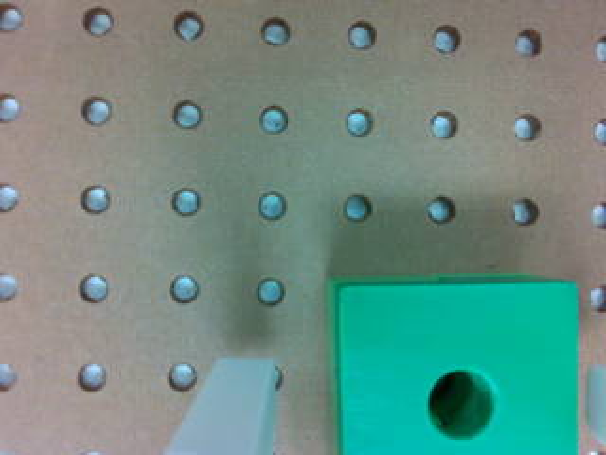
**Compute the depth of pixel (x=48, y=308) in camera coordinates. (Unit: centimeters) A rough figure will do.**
17 cm.

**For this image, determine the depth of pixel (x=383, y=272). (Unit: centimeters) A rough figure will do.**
17 cm.

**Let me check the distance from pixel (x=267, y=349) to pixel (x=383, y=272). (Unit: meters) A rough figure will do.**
0.04 m.

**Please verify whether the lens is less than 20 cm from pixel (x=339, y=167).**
Yes.

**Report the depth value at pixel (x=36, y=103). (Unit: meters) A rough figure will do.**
0.17 m.

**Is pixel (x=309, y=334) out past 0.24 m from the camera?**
No.

